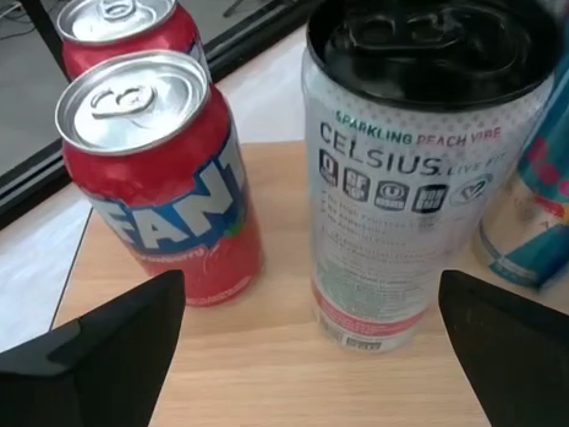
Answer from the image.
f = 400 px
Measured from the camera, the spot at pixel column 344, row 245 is 12 cm away.
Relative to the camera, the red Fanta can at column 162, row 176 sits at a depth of 13 cm.
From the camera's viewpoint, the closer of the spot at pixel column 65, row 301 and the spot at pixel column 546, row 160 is the spot at pixel column 546, row 160.
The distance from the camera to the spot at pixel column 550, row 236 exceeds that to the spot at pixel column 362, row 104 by 10 cm.
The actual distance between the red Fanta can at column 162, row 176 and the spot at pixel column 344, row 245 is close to 6 cm.
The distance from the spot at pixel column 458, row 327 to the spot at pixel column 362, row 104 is 6 cm.
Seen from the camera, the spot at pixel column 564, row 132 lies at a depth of 15 cm.
